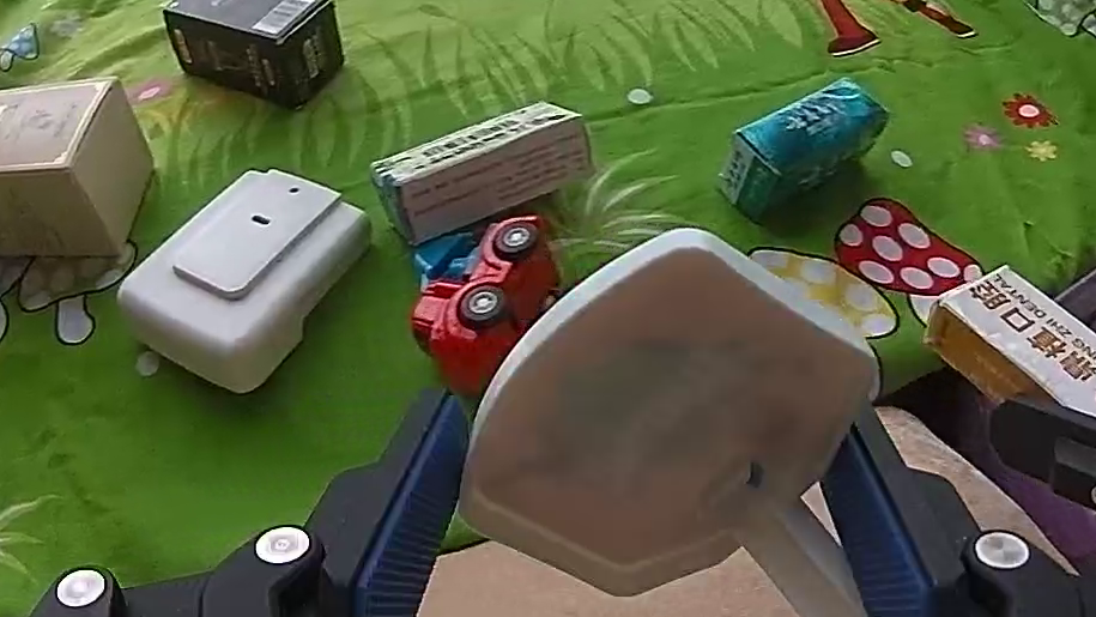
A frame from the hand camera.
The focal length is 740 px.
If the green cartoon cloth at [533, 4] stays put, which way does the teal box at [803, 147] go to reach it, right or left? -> left
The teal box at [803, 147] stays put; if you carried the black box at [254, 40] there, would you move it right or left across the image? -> right
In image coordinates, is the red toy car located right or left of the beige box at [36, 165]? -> right
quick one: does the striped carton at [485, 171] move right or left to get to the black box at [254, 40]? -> left
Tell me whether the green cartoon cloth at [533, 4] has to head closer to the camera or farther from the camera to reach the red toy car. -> closer
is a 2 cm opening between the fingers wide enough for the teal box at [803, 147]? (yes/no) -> no
